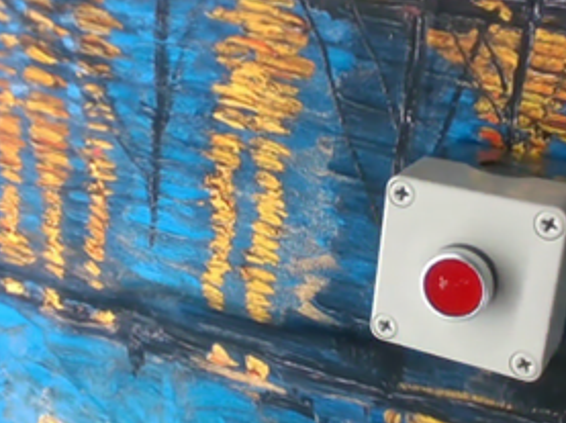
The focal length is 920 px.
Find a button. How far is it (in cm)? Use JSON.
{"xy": [456, 274], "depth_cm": 36.4}
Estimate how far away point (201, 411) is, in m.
0.566
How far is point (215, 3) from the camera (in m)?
0.484
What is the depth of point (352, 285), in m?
0.496
